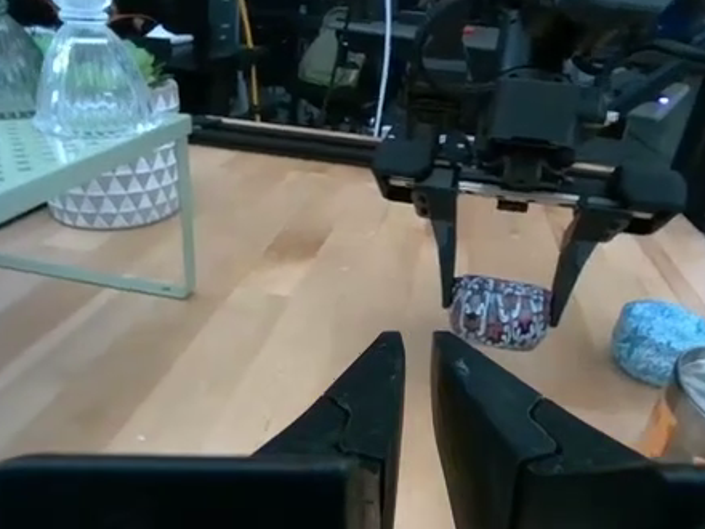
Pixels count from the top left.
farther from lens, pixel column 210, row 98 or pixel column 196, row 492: Pixel column 210, row 98.
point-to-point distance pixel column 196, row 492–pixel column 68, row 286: 43.5 cm.
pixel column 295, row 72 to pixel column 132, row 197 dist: 273.9 cm.
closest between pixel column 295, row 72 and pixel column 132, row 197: Pixel column 132, row 197.
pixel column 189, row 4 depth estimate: 246.4 cm.
